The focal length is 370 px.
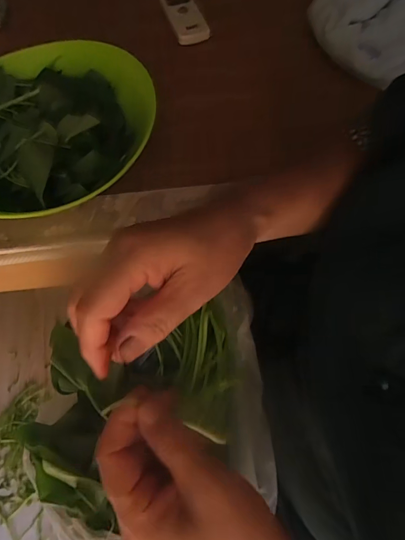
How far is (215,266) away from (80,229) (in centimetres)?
29.7

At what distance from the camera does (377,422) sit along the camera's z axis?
262 mm

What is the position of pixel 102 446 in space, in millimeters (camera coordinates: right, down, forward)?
(-58, 99, 207)

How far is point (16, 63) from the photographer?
0.476m

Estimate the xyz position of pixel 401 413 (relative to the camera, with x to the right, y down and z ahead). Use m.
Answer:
(0.123, 0.090, 0.251)

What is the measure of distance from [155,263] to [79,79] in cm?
41.6

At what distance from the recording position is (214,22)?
62.7cm

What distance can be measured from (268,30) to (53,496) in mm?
715

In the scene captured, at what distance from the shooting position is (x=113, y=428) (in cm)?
21.5

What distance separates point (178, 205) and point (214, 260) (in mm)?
277

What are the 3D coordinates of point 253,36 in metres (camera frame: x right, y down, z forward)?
(0.082, -0.400, 0.633)

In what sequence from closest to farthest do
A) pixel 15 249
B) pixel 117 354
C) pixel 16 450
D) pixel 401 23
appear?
1. pixel 117 354
2. pixel 15 249
3. pixel 401 23
4. pixel 16 450

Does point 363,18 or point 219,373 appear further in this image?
point 363,18

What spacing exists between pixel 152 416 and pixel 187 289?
0.251ft

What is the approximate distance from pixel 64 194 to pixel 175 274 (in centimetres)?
26.6

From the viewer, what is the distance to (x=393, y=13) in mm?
594

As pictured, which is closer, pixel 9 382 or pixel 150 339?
pixel 150 339

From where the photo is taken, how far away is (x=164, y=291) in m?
0.213

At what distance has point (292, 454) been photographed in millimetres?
353

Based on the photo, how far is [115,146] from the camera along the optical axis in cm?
47.3

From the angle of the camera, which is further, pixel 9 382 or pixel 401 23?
pixel 9 382

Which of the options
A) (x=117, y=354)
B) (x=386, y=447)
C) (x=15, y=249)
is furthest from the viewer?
(x=15, y=249)

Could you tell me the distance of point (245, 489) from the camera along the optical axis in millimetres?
208
